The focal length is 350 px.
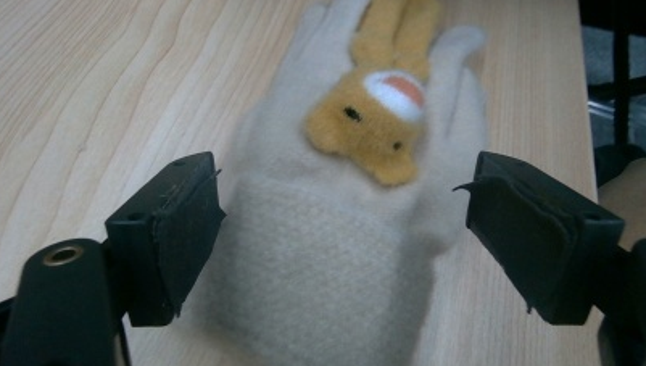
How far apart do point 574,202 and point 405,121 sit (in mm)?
51

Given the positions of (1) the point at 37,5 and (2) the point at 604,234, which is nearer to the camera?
(2) the point at 604,234

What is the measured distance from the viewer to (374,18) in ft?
0.545

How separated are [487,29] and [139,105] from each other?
0.669ft

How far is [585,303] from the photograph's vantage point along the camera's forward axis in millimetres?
69

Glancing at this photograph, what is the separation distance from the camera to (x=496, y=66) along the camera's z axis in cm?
20.1

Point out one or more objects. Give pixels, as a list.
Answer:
- glove (342, 262)

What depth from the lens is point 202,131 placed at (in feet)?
0.531

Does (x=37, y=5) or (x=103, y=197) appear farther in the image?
(x=37, y=5)

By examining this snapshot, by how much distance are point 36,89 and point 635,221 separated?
0.304 metres

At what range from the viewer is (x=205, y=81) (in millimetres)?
175

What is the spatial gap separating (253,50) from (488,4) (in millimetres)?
158

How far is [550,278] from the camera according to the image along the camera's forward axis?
7.1 cm

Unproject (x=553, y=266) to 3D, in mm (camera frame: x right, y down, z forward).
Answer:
(46, 17, 70)

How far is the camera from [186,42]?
18.5 centimetres

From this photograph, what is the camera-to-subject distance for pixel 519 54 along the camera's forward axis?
20.9 centimetres

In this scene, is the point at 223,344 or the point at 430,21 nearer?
the point at 223,344

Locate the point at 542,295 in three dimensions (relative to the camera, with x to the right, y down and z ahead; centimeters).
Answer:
(4.6, 2.4, 7.3)
